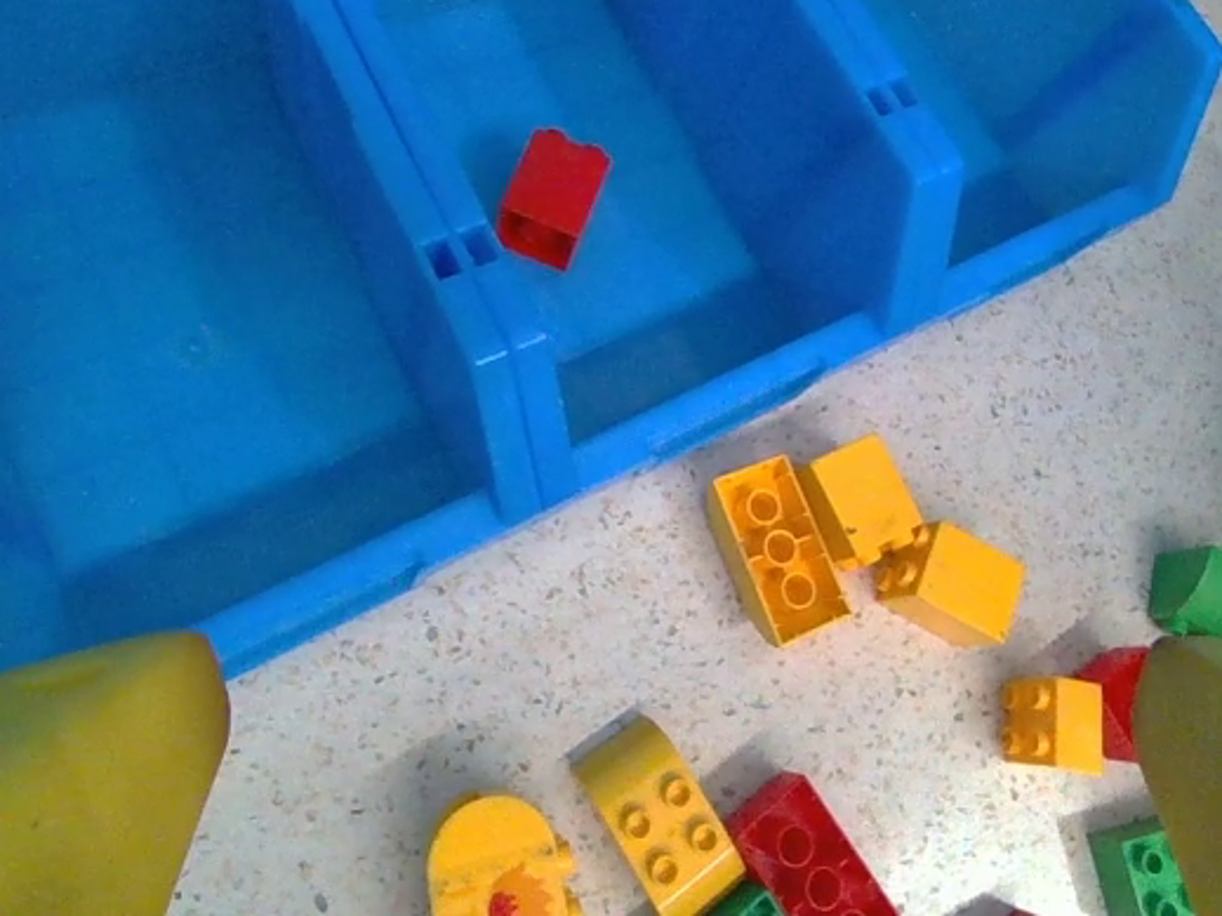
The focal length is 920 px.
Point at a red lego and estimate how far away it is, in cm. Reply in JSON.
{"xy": [559, 175], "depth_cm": 34.7}
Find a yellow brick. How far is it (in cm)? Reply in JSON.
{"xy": [952, 585], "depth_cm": 33.6}
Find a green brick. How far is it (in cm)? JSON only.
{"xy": [1213, 592], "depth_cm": 36.7}
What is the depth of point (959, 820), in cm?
33.9
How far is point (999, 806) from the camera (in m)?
0.34
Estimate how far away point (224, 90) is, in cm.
36.0
